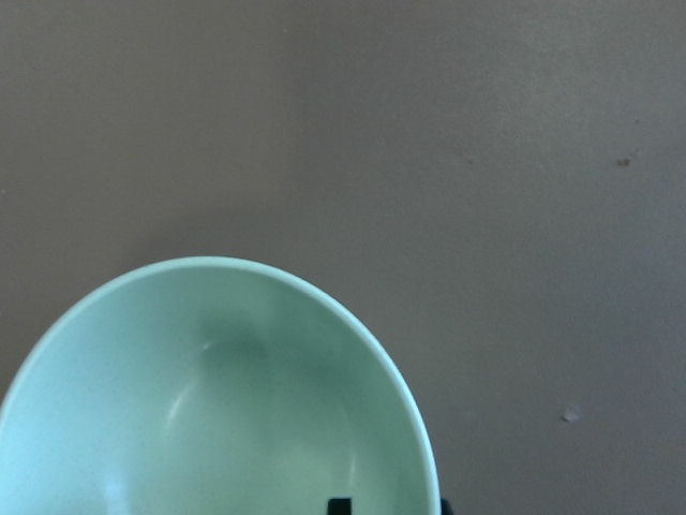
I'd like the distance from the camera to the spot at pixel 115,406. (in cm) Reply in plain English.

Looks like 18.0cm.

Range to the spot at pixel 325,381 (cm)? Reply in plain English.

It's about 18.8cm away.

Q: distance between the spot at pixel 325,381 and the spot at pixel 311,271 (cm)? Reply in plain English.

Close to 4.3cm.

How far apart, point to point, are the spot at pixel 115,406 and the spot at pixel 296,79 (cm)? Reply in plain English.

Looks like 14.6cm.

